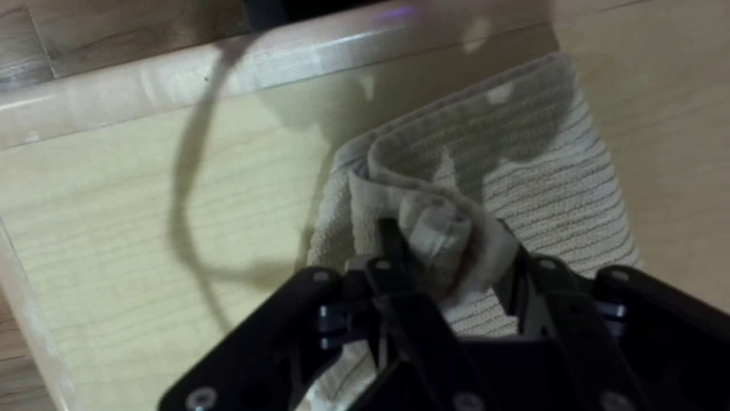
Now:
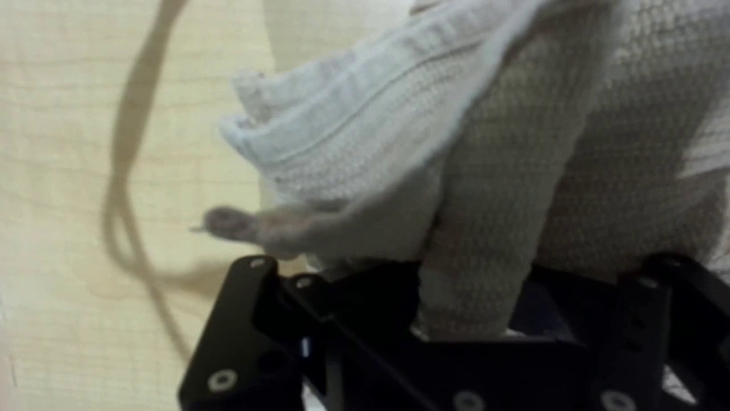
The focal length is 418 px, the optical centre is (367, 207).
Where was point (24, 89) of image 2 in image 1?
[100, 337]
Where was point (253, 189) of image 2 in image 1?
hidden
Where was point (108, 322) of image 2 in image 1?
out of view
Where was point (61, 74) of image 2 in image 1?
[123, 321]
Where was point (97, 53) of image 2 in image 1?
[144, 301]
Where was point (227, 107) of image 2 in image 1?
[238, 308]
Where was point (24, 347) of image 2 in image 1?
out of view
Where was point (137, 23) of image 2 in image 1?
[165, 277]
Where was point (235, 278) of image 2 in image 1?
on the gripper
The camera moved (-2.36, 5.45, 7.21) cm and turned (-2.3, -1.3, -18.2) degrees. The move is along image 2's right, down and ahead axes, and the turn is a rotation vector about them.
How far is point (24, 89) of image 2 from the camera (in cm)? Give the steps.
In image 1: (100, 337)
Lens distortion: small
With the camera's turn undone = (100, 337) rotated by (2.3, 1.3, 18.2) degrees = (91, 231)
Disparity in y = 231 - 89 = 142 px
Pixels from centre = 231 - 207 = 24 px
Depth = (focal length * move down - pixels from centre * move ahead) / disparity = (418 * 5.45 - 24 * 7.21) / 142 = (2278.1 - 173.04) / 142 = 2105.06 / 142 = 14.8 cm
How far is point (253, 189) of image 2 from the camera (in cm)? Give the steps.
In image 1: hidden, so can't triangulate
Depth by eye ≈ 14.9 cm
